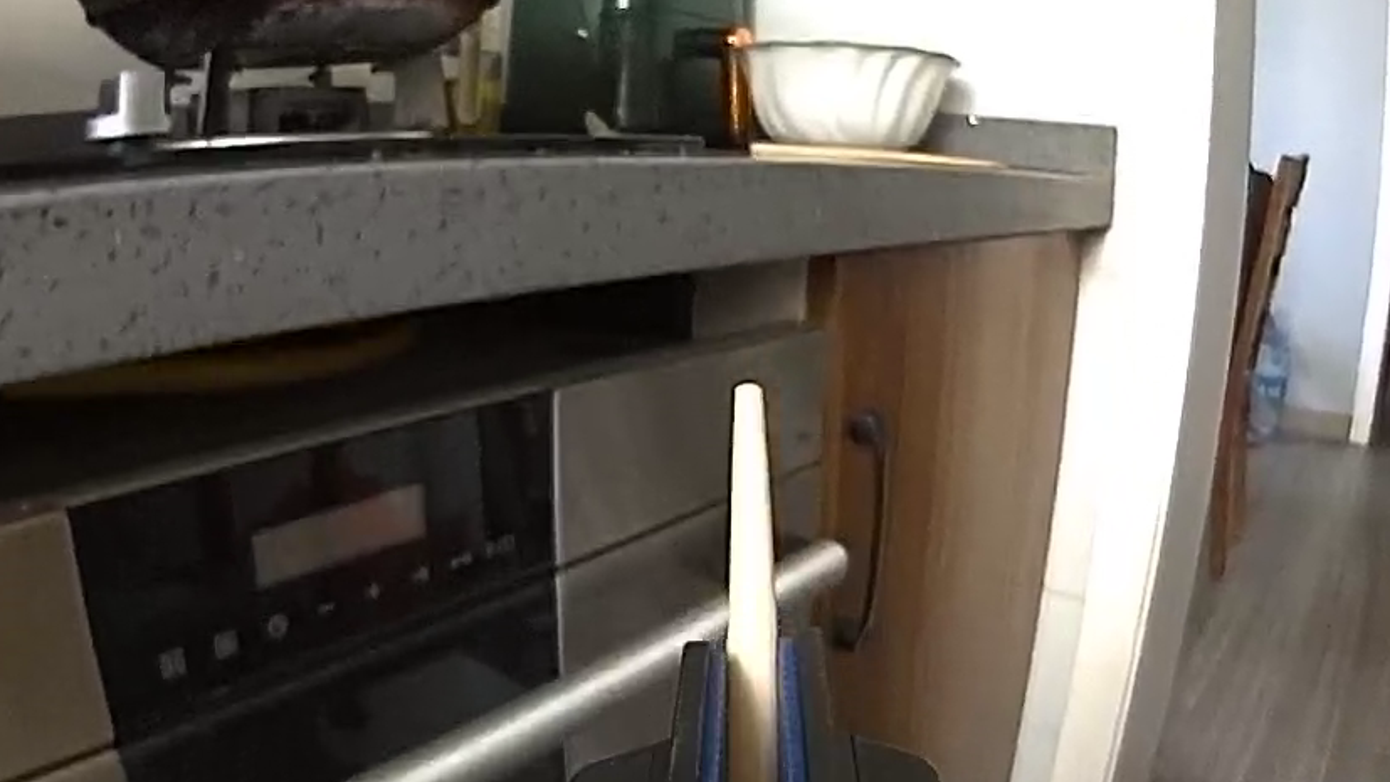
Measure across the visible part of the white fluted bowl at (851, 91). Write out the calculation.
True size ~ 16.4 cm
Edge pixels: (748, 90), (945, 100)
Size in pixels = sqrt((945 - 748)**2 + (100 - 90)**2) = 197 px
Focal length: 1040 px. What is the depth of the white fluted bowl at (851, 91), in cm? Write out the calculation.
Distance from the camera = focal length * true size / size in pixels = 1040 * 16.4 / 197 = 86.6 cm
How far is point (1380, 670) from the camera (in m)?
1.558
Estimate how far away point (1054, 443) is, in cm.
90.8
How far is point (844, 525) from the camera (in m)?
0.589
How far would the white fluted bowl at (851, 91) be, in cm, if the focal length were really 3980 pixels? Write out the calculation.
Distance from the camera = focal length * true size / size in pixels = 3980 * 16.4 / 197 = 331.3 cm
